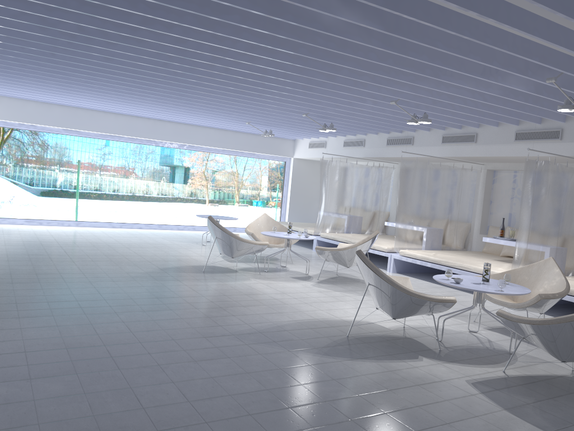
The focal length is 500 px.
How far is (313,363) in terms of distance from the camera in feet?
11.6

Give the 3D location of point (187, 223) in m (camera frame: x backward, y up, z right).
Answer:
(-13.39, -0.22, -2.68)

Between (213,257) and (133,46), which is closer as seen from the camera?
(133,46)

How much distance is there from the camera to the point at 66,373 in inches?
117

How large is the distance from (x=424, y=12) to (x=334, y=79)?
2.24m

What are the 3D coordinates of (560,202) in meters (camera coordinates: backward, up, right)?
(-6.52, 0.17, 3.58)

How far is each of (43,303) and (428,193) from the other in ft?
20.2

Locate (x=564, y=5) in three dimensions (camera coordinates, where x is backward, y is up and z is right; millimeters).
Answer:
(-3084, 1303, 1720)

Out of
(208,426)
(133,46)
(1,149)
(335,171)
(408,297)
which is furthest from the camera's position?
(1,149)

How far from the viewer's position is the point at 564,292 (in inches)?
185

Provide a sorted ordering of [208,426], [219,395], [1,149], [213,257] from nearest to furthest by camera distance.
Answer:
1. [208,426]
2. [219,395]
3. [213,257]
4. [1,149]

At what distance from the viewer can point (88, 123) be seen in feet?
33.6

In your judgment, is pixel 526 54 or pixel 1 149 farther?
pixel 1 149

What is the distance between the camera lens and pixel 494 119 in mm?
7101

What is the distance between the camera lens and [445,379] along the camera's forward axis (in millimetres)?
3477

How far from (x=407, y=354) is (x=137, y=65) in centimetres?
440

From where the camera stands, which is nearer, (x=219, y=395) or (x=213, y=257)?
(x=219, y=395)

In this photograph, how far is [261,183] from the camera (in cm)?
1443

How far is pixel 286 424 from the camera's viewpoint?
8.52ft

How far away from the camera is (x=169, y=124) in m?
11.1

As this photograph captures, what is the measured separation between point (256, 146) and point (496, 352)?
350 inches

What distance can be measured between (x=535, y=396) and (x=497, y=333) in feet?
5.24

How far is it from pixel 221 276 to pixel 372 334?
8.52ft
